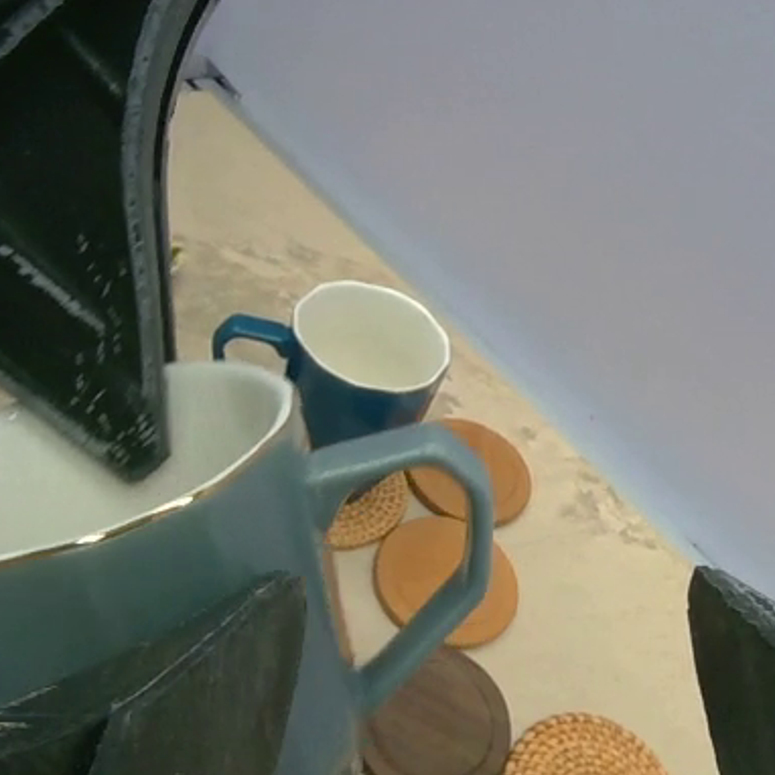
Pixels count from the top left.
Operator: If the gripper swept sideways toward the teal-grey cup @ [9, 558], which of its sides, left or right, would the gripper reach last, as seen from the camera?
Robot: left
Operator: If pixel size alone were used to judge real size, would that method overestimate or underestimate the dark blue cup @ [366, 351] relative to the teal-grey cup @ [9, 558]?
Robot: underestimate
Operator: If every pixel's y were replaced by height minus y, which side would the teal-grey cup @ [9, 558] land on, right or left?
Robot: left
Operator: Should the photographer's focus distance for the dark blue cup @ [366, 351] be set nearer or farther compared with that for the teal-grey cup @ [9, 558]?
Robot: farther
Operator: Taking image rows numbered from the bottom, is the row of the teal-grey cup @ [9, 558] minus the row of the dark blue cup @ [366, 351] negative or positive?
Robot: negative
